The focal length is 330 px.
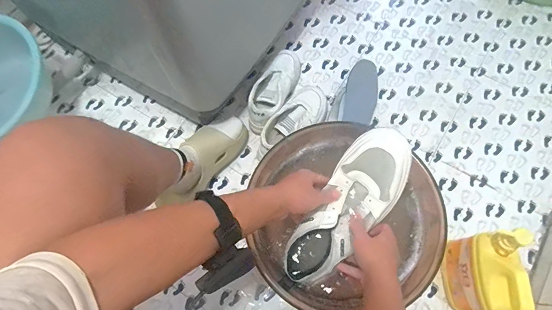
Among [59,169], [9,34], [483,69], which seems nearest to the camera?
[59,169]

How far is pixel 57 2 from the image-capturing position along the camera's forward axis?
96.7 centimetres

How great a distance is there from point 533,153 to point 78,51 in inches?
45.87

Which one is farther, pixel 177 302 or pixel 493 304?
pixel 177 302

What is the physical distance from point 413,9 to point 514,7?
0.960 ft

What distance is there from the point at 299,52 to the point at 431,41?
0.38 metres

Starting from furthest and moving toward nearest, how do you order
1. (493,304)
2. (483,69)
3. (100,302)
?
1. (483,69)
2. (493,304)
3. (100,302)

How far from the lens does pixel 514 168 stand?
0.80 metres

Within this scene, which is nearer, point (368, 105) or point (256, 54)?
point (256, 54)

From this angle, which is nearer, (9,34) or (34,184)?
(34,184)

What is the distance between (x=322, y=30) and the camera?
0.96m

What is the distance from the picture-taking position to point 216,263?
38.7cm

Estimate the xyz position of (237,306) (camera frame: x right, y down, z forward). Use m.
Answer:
(-0.085, 0.334, 0.721)

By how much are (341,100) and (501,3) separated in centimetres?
58.4

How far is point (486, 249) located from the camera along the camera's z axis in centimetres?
56.6

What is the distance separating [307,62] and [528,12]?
660mm

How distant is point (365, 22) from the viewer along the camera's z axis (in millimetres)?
968

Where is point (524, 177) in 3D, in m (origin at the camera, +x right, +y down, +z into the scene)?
(0.602, 0.055, 0.787)

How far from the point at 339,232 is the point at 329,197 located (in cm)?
5.8

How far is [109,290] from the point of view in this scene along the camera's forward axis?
10.94 inches

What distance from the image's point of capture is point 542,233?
0.74 m

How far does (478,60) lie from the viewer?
905mm

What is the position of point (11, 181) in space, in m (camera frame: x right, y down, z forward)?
(-0.228, 0.023, 0.290)
